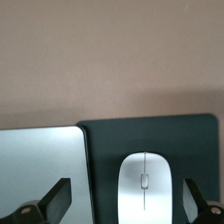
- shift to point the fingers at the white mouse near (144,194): Right 1.6 cm / down 2.7 cm.
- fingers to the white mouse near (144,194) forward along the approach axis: 4.4 cm.
